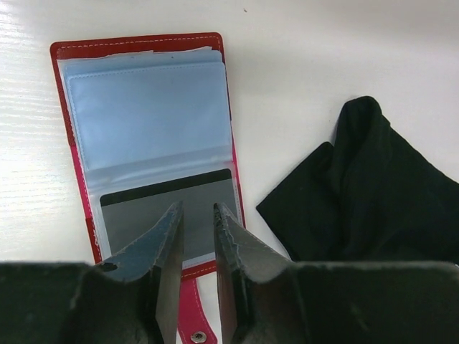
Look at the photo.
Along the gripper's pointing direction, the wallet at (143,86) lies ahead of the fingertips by 3 inches.
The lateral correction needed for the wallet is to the left.
